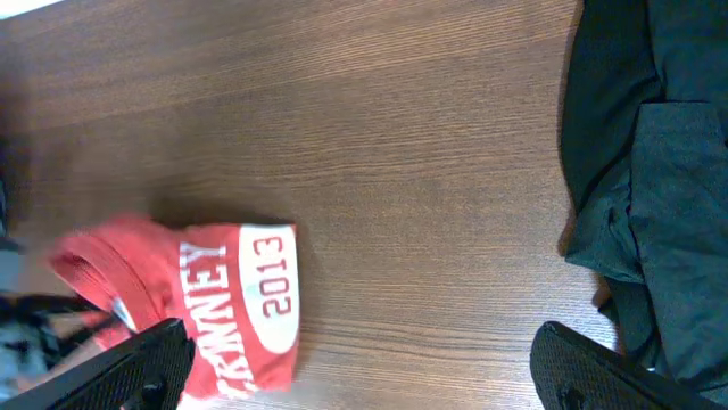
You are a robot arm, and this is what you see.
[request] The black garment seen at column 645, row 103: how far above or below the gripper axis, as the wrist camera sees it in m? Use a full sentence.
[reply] On the wrist cam picture, the black garment seen at column 645, row 103 is away from where the fingers aim, vertically, by 0.026 m up.
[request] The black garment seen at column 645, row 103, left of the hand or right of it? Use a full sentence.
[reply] From the hand's current position, the black garment seen at column 645, row 103 is to the right.
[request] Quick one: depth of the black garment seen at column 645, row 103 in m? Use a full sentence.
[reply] The depth of the black garment seen at column 645, row 103 is 0.274 m.
